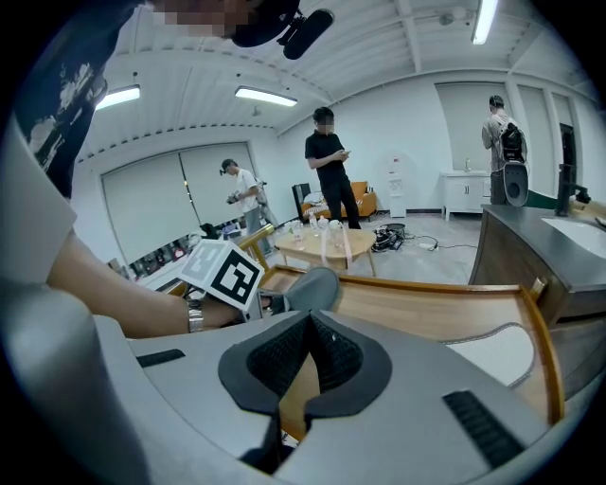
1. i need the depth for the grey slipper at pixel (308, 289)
I'd say 0.9 feet.
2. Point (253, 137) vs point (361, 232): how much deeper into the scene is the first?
Around 6.2 feet, I think.
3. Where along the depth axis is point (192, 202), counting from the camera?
8.0 feet or so.
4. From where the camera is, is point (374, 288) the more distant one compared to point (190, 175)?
No
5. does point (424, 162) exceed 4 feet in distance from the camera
Yes
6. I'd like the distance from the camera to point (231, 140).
About 8.7 feet.
